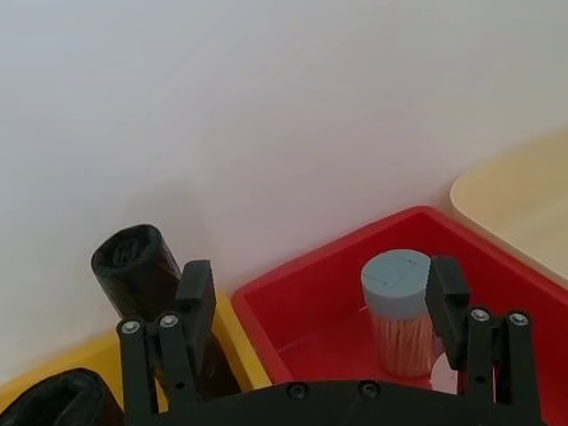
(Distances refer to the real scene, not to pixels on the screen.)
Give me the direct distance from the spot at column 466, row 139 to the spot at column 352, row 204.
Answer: Best guess: 12.0 centimetres.
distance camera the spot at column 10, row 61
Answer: Roughly 27.8 centimetres.
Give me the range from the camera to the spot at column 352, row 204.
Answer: The spot at column 352, row 204 sits about 40.4 centimetres away.
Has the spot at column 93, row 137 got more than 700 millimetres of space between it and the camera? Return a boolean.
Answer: false
